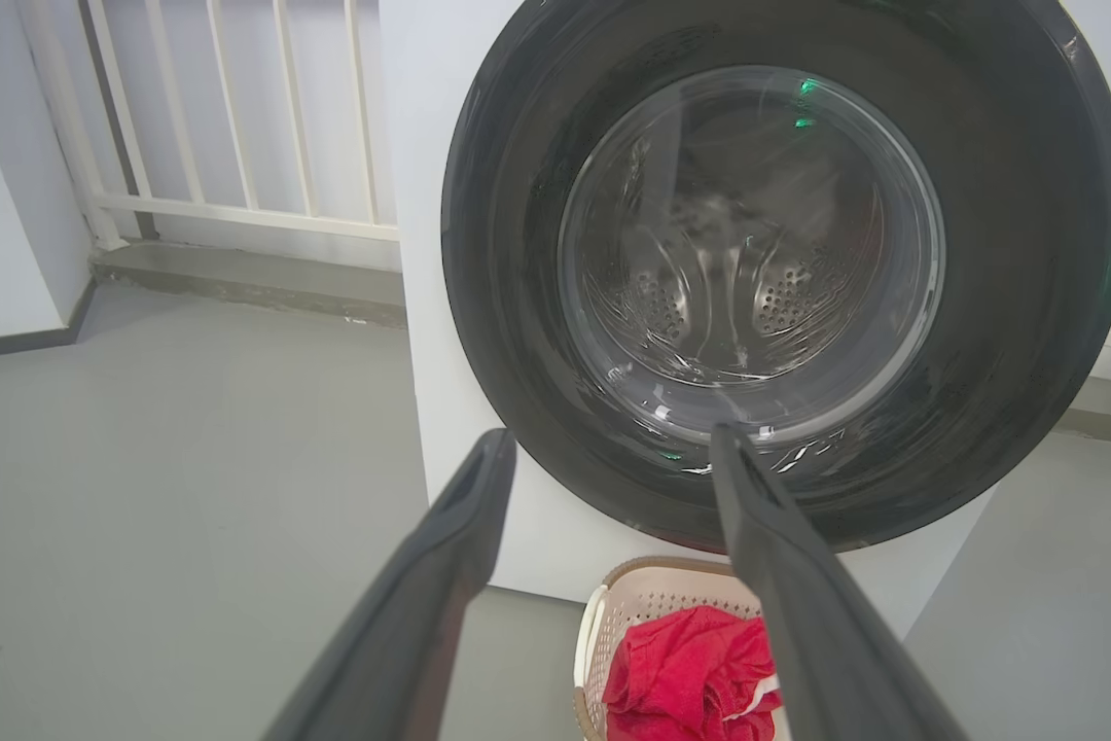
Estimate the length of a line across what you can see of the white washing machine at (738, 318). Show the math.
Physical size: about 57.6 cm
Endpoints: (408, 318), (1110, 318)
Size in the image = 1110 - 408 = 702 px
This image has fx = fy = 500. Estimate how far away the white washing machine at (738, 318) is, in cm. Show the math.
Depth = focal length * physical size / size in the image = 500 * 57.6 / 702 = 41.0 cm
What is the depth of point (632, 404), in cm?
51.9
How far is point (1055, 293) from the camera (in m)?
0.354
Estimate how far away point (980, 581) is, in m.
0.799
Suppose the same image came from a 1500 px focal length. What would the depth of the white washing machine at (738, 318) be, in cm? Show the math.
Depth = focal length * physical size / size in the image = 1500 * 57.6 / 702 = 123.1 cm
